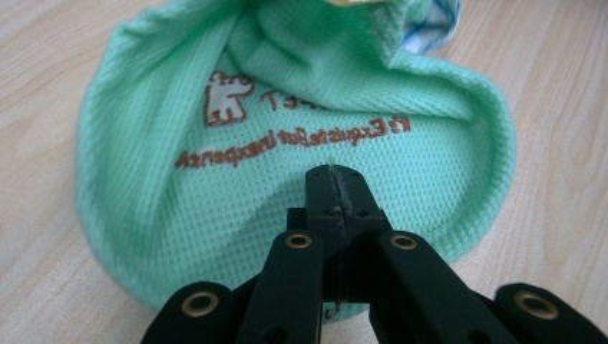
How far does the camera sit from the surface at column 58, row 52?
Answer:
Approx. 12.0 centimetres.
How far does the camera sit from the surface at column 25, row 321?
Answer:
Approx. 9.0 centimetres.
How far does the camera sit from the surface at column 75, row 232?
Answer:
Approx. 9.7 centimetres.
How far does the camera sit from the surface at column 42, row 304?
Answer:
Approx. 9.2 centimetres.
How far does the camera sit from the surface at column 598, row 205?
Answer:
Approx. 13.3 centimetres.
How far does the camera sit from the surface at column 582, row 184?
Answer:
Approx. 13.6 centimetres.
